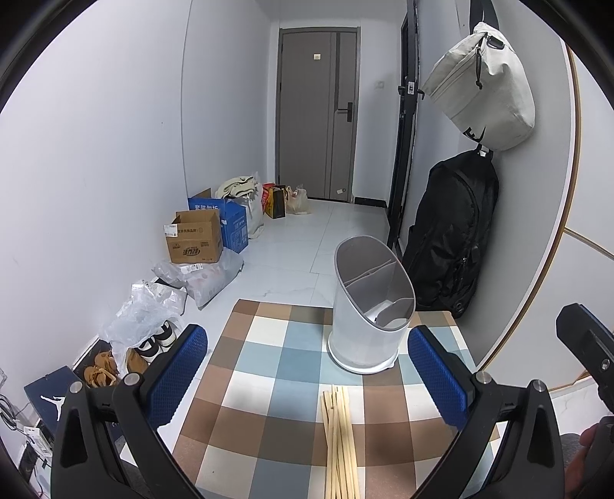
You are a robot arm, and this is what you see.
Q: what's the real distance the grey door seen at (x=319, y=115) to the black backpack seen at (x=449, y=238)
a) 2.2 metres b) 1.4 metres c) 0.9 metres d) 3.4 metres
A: a
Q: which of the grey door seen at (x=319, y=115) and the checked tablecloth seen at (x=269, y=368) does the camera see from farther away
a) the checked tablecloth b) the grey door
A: b
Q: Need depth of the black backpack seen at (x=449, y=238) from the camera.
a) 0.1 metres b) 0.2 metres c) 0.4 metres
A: c
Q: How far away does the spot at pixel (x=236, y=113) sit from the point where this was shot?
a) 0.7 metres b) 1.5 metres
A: b
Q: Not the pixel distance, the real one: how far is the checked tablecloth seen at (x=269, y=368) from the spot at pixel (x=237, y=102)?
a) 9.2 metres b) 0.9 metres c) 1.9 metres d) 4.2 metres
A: c
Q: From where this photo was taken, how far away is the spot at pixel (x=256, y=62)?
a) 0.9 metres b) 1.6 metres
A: b
